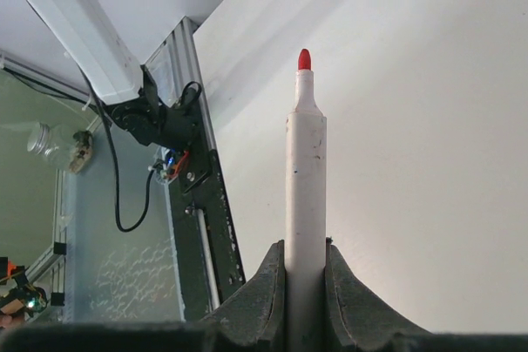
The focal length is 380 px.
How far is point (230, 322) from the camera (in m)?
0.07
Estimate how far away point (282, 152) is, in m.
0.50
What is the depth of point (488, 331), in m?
0.30
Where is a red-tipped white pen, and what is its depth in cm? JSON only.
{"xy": [306, 119], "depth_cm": 10.9}
